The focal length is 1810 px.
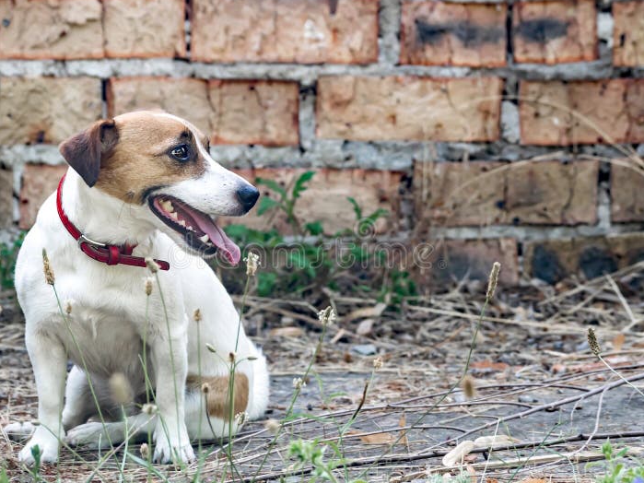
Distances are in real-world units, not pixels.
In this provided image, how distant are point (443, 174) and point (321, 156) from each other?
0.43 meters

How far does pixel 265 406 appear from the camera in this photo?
4.60m

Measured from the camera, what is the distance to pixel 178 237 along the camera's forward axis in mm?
3966

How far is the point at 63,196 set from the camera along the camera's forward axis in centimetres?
402

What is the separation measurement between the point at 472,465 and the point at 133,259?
965 millimetres

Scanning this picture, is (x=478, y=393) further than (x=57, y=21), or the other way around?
(x=57, y=21)

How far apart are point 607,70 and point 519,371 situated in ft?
5.10

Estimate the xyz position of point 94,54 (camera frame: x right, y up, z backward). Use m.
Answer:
(-0.75, 0.61, -5.95)

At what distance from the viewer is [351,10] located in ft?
20.2

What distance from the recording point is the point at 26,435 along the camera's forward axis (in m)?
4.15

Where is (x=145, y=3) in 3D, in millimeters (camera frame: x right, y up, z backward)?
(-587, 790, -5988)

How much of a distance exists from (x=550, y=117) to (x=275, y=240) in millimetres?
1078

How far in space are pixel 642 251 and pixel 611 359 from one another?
1486mm

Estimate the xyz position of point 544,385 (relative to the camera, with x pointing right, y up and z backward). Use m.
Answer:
(0.52, -0.34, -4.27)

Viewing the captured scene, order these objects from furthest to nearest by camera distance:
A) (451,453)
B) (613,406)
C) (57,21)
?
(57,21)
(613,406)
(451,453)

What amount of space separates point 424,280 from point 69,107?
1345mm

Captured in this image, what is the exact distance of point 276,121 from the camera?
6148 millimetres

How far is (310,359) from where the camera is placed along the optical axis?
17.7 ft

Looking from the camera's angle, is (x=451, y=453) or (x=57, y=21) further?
(x=57, y=21)

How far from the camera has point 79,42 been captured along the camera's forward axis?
5943 mm

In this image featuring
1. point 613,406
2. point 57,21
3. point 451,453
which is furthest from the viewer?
point 57,21

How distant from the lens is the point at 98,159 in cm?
380

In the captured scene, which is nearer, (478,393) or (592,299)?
(478,393)
